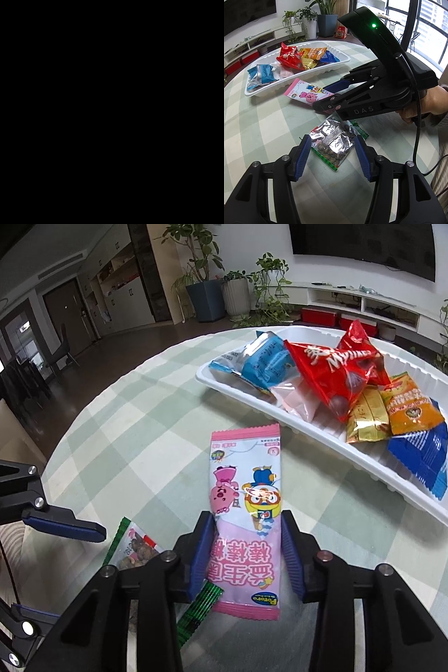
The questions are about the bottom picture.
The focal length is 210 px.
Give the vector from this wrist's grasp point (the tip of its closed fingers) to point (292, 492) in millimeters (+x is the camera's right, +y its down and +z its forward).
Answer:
(31, -16, 7)

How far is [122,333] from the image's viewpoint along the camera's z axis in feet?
11.605

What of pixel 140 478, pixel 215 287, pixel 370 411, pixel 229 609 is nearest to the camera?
pixel 229 609

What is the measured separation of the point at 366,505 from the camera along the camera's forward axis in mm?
112

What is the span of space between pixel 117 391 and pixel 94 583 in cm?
35.8

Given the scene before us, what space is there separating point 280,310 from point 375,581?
2.189 metres

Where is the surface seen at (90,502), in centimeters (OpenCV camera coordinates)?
(-13.7, 5.1, 18.0)

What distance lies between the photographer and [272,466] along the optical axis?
13.5cm

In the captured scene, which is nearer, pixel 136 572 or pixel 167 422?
pixel 136 572

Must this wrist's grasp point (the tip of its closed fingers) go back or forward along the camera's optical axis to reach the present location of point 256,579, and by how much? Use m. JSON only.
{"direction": "back", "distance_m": 0.030}

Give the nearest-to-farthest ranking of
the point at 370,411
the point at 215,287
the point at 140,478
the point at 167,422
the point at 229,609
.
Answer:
the point at 229,609
the point at 370,411
the point at 140,478
the point at 167,422
the point at 215,287

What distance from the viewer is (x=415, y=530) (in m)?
0.088

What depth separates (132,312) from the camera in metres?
3.005

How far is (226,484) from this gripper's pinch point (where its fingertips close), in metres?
0.027

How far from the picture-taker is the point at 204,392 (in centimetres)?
25.1

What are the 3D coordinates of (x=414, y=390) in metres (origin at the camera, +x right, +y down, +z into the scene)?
(0.156, -0.053, 0.118)

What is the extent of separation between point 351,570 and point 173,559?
0.072 metres

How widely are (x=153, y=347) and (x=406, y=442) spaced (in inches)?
98.81

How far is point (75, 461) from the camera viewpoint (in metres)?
0.237

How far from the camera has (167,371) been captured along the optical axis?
34.1cm

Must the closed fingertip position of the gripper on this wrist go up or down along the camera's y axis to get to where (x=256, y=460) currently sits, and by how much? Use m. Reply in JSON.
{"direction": "up", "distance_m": 0.038}

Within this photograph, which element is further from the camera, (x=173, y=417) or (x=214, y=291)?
(x=214, y=291)

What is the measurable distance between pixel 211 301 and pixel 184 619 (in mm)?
2601

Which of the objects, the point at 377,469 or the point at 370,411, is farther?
the point at 370,411

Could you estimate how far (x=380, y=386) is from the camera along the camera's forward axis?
0.161 m

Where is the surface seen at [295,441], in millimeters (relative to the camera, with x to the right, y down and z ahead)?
(57, -5, 160)

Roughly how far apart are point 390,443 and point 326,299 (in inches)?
85.92
